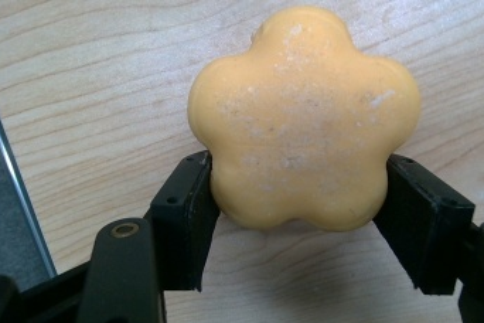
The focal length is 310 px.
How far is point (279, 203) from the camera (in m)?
0.08
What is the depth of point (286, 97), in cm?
7.5
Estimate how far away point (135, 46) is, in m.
0.11
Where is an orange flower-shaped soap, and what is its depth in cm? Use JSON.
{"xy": [304, 106], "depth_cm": 7.5}
